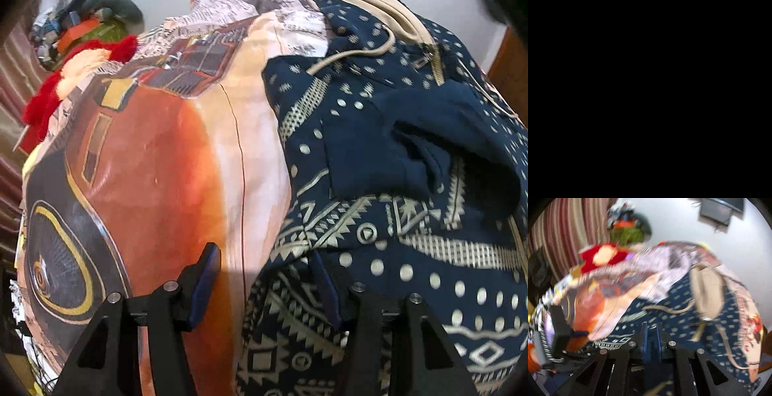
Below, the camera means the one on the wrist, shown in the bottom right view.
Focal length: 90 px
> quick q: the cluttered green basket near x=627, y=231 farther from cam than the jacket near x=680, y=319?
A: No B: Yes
B
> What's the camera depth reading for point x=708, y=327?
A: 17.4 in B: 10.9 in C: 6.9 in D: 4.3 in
C
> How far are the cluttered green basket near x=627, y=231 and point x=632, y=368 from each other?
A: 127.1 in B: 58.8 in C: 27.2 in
B
